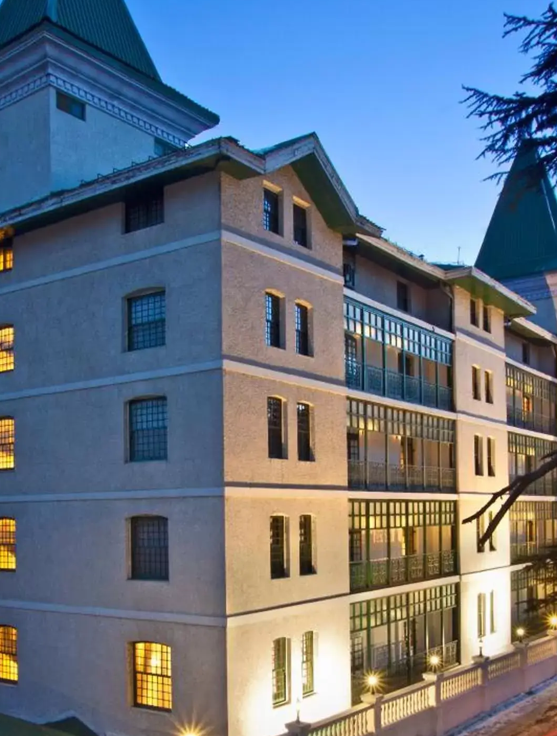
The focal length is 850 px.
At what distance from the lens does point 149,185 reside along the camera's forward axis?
891 inches

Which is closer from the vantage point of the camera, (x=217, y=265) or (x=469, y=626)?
(x=217, y=265)

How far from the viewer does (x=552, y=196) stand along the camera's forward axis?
1896 inches

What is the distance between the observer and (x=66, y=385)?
24043mm

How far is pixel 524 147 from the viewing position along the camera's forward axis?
26.8 feet

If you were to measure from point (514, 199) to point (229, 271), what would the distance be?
1340 centimetres

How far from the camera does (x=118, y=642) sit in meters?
22.0

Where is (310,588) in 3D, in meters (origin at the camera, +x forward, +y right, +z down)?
(23.74, 0.86, 6.17)

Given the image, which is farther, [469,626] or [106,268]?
[469,626]

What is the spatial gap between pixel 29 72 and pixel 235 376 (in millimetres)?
13995

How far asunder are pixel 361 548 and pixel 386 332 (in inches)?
298

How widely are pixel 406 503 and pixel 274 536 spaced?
8.83 meters

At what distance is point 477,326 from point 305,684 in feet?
62.4

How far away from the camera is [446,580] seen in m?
31.9

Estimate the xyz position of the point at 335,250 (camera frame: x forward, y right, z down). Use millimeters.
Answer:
(26137, 1691, -3532)

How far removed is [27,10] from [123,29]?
3.34 metres

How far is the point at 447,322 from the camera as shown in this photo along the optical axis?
114ft

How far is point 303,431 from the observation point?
24.4 metres

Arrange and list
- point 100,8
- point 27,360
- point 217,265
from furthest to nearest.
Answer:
1. point 100,8
2. point 27,360
3. point 217,265

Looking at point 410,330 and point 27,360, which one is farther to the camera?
point 410,330

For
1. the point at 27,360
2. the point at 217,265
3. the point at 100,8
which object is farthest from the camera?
the point at 100,8

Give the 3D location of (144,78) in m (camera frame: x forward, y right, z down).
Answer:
(29.76, -4.66, -10.01)

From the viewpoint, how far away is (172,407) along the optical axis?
21803 mm
